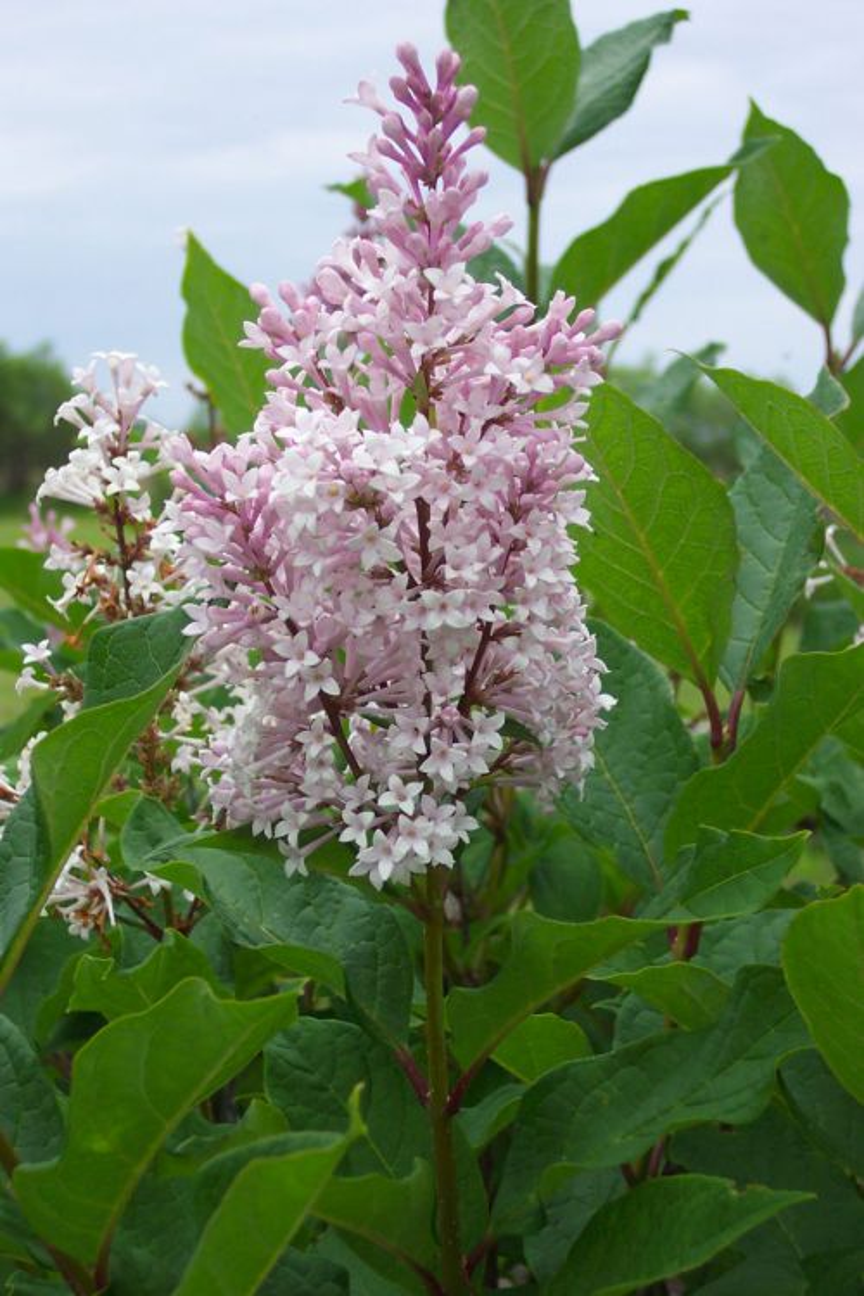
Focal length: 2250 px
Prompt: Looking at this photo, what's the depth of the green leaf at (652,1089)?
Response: 54.0cm

